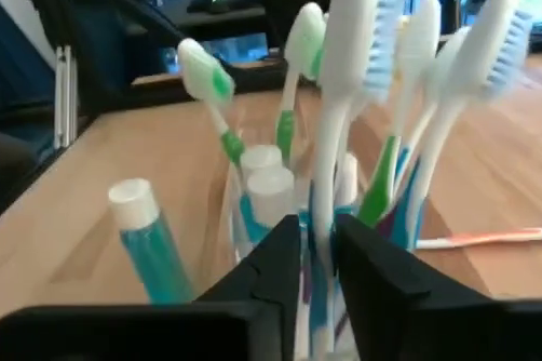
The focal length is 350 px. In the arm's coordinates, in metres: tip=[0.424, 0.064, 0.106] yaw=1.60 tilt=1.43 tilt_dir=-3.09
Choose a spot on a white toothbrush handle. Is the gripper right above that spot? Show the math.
White toothbrush handle: pixel (340, 104)
Going straight down, the gripper lands at: (322, 225)
Offset right in the picture ≈ 0.009 m
Offset up in the picture ≈ -0.003 m
Picture right, in the arm's axes = (cos(yaw), sin(yaw)) = (cos(1.60), sin(1.60)) = (-0.029, 1.000)
Picture up, in the arm's axes = (-sin(yaw), cos(yaw)) = (-1.000, -0.029)
Move = offset right × picture right + offset up × picture up = 0.009 × (-0.029, 1.000) + (-0.003) × (-1.000, -0.029) = (0.003, 0.009) m
Target = tip + move = (0.424, 0.064) + (0.003, 0.009) = (0.427, 0.073) m
Distance to move = √(0.003² + 0.009²) = 0.009 m
Lined up (within 0.02 m)? 0.009 < 0.02, so yes
